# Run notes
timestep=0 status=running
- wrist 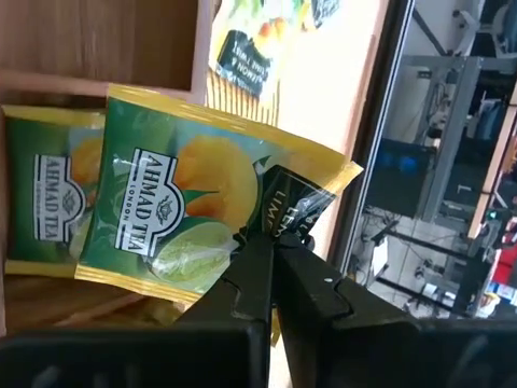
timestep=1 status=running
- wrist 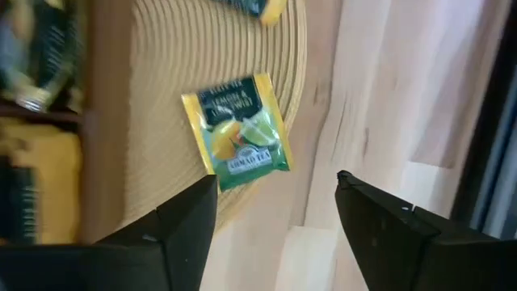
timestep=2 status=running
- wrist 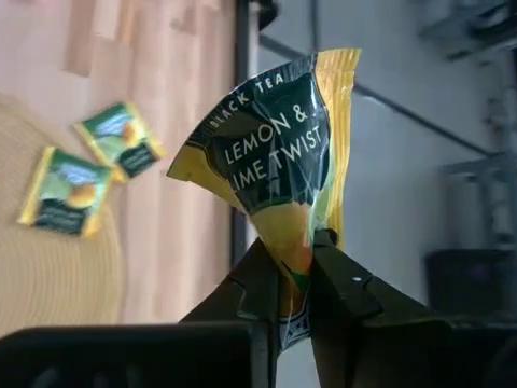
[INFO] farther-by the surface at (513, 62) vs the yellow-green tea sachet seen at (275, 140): 3.8 metres.
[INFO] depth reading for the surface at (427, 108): 2.8 metres.
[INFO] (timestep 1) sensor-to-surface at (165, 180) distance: 0.2 metres.
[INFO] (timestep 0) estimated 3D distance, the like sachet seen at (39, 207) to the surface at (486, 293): 3.2 metres.
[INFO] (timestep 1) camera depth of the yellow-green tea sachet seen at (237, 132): 0.2 metres.
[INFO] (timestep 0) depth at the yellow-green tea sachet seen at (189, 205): 0.1 metres.
